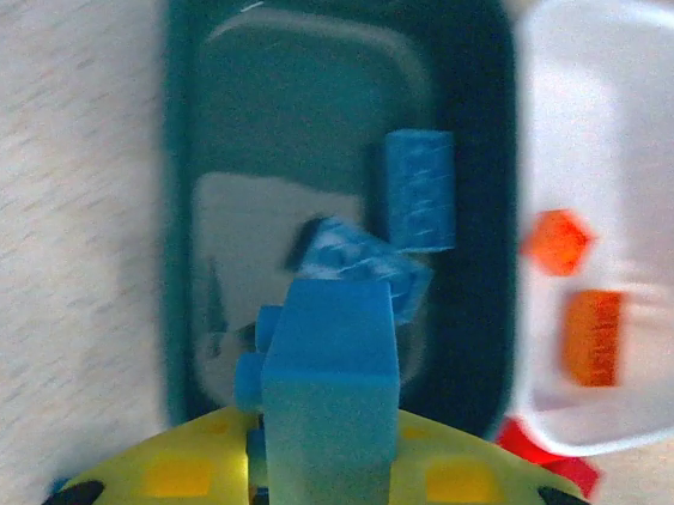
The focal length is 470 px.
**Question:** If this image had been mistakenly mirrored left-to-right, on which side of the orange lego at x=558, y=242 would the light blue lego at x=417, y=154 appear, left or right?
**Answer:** right

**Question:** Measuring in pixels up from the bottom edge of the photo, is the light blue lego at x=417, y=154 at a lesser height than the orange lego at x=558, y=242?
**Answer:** no

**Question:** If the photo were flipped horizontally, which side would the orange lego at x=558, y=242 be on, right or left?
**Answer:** left

